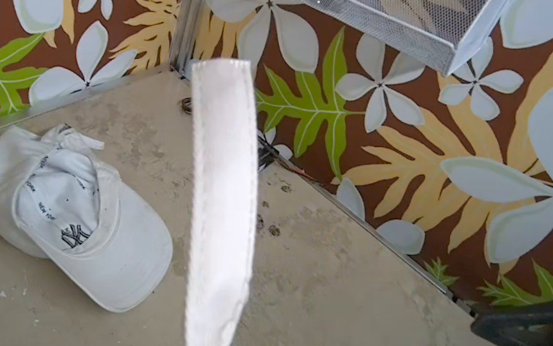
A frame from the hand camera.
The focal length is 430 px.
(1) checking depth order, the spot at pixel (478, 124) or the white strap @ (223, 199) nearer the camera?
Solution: The white strap @ (223, 199), I think.
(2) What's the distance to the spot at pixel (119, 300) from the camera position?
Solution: It's roughly 18.1 inches from the lens.
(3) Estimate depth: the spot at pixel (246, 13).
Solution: The depth is 31.5 inches.
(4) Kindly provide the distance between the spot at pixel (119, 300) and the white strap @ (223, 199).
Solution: Just about 16.6 inches.
